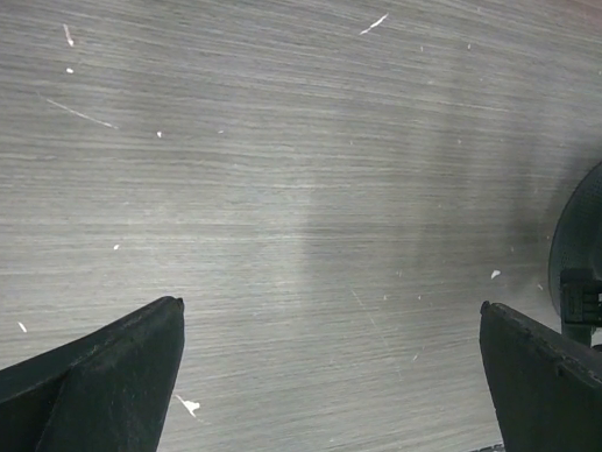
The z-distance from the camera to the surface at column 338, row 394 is 40.8 centimetres.
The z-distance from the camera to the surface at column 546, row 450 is 9.6 centimetres.
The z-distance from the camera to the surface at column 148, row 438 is 12.2 centimetres.
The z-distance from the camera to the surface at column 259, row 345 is 36.9 centimetres.
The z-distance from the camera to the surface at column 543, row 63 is 40.7 centimetres.
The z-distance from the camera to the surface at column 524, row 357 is 10.8 centimetres.
